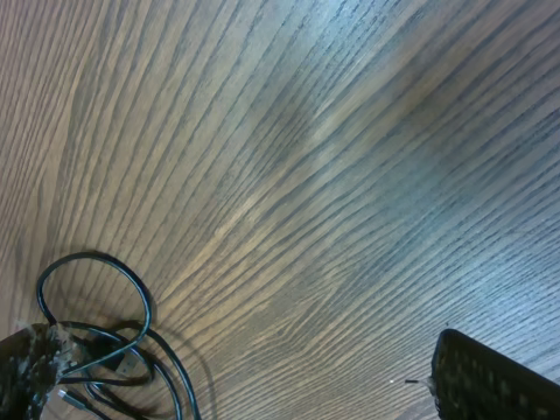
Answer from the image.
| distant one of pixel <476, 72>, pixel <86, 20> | Pixel <86, 20> |
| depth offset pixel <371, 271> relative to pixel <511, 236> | 3 cm |
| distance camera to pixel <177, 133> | 21 cm |
